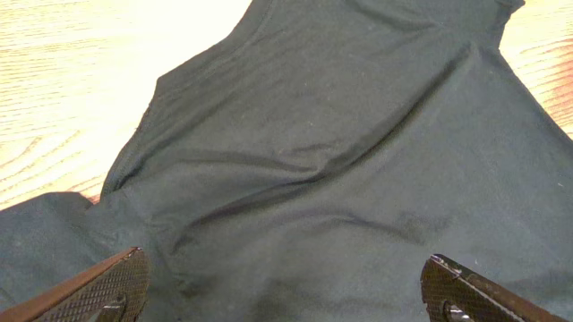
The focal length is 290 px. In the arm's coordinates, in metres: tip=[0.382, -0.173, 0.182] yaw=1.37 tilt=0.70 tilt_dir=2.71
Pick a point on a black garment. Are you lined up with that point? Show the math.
Black garment: at (346, 148)
Going straight down, the gripper lands at: (247, 239)
Gap right in the image ≈ 0.102 m
Gap up in the image ≈ 0.095 m
Image right, in the arm's axes = (cos(yaw), sin(yaw)) = (cos(1.37), sin(1.37)) = (0.199, 0.980)
Image up, in the arm's axes = (-sin(yaw), cos(yaw)) = (-0.980, 0.199)
Move = gap right · image right + gap up · image up = 0.102 · (0.199, 0.980) + 0.095 · (-0.980, 0.199) = (-0.073, 0.119) m
New position = tip + move = (0.382, -0.173) + (-0.073, 0.119) = (0.309, -0.054) m
Length of the move = √((-0.073)² + 0.119²) = 0.140 m
Lined up (within 0.02 m)? 0.140 ≥ 0.02, so no
